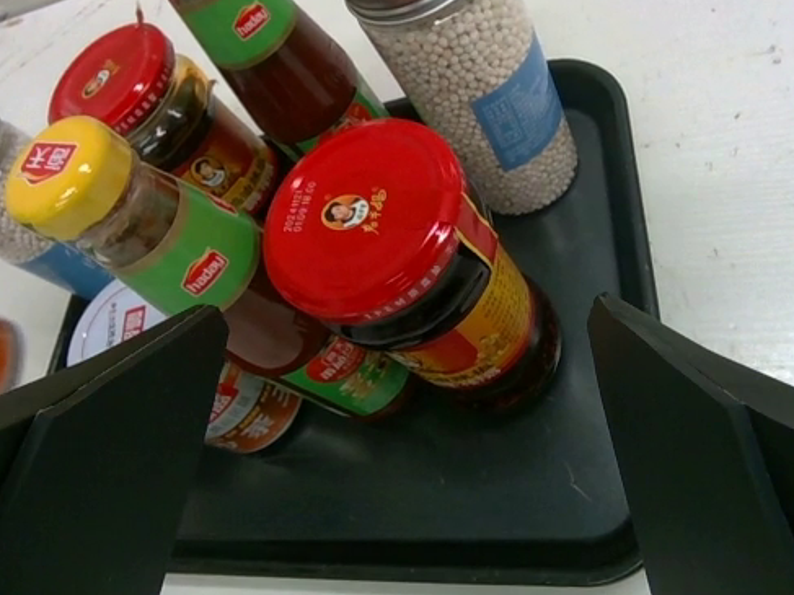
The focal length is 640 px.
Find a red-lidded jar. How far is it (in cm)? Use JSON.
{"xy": [382, 243], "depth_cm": 17.9}
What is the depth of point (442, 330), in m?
0.198
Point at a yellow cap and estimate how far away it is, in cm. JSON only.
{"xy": [70, 176], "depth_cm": 15.7}
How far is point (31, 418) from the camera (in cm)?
8.1
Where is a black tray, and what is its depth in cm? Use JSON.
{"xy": [441, 494], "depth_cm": 27.4}
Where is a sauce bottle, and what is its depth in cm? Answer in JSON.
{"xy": [295, 80], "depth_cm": 26.5}
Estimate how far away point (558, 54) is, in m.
0.364
